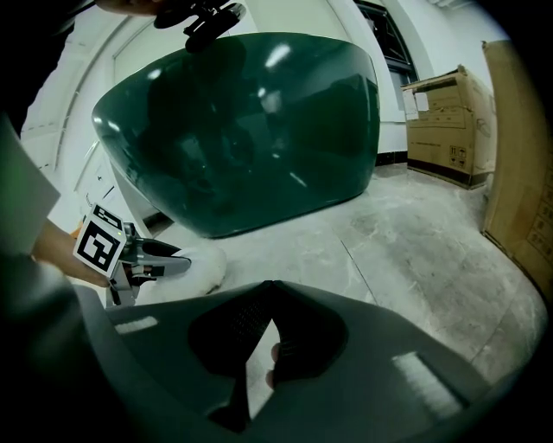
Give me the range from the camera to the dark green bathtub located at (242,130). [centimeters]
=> Approximately 24.4 cm
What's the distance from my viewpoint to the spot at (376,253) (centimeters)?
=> Approximately 21.5 cm
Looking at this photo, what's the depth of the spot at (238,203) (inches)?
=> Approximately 13.6 in
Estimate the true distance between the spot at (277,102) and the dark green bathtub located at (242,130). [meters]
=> Approximately 0.097 m
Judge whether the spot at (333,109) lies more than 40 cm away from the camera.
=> No
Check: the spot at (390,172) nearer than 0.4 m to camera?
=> No
